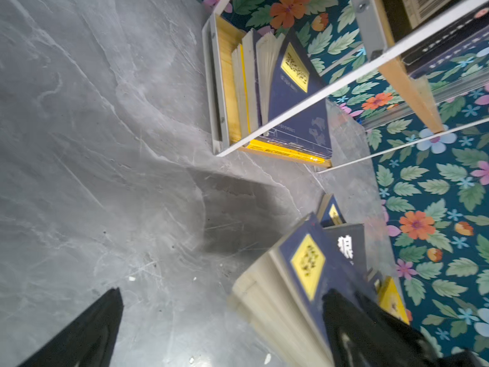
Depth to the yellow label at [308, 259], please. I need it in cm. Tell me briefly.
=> Roughly 19.2 cm from the viewpoint.
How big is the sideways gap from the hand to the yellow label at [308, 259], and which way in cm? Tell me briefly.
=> Best guess: 7.9 cm right.
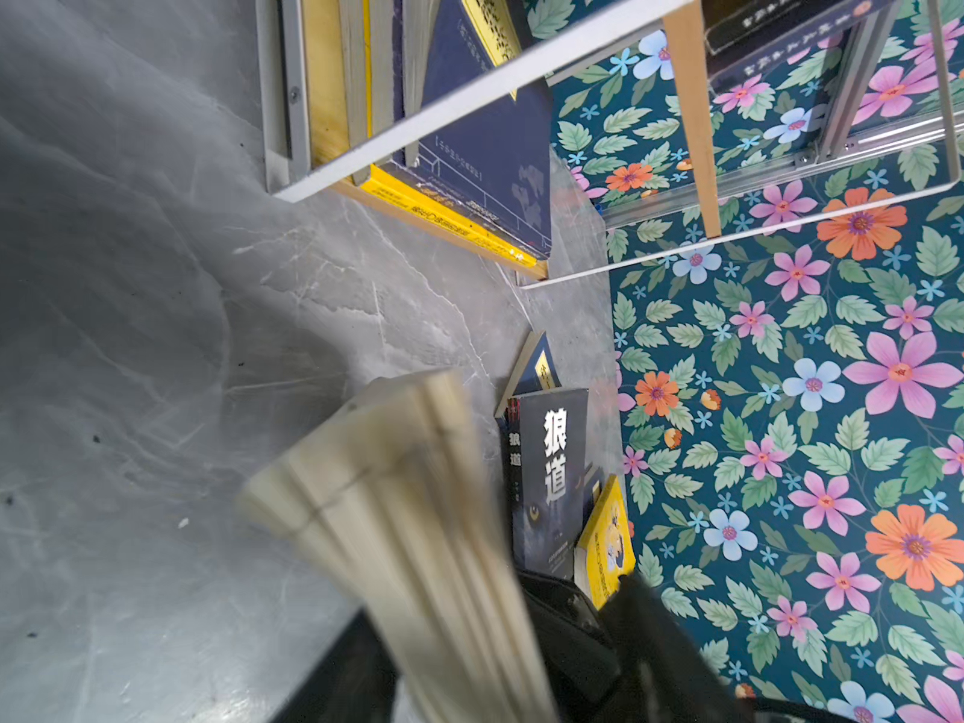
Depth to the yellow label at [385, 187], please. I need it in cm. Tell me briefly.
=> Roughly 22.2 cm from the viewpoint.
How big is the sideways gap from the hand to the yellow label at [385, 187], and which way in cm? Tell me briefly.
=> Best guess: 6.9 cm left.
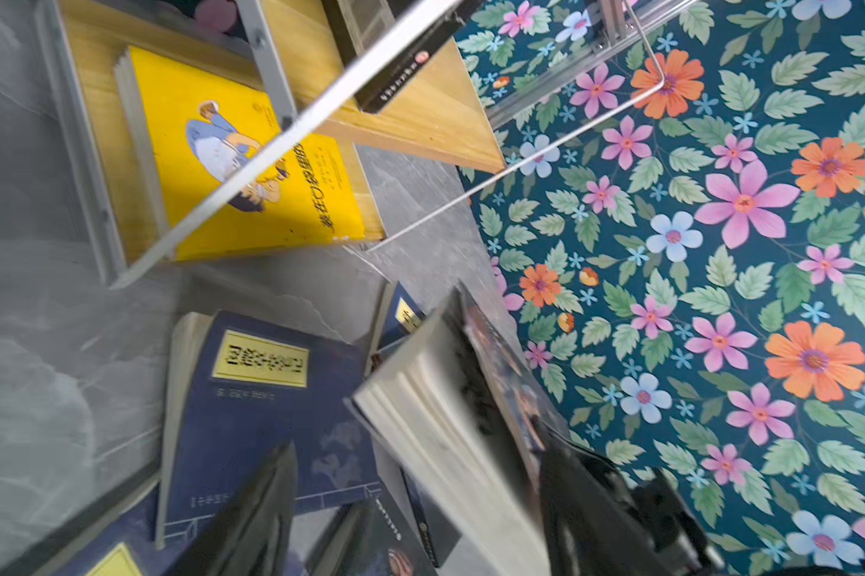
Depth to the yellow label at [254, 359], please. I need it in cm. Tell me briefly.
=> Roughly 30.1 cm from the viewpoint.
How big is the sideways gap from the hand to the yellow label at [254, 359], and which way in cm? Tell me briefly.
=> Best guess: 12.5 cm left.
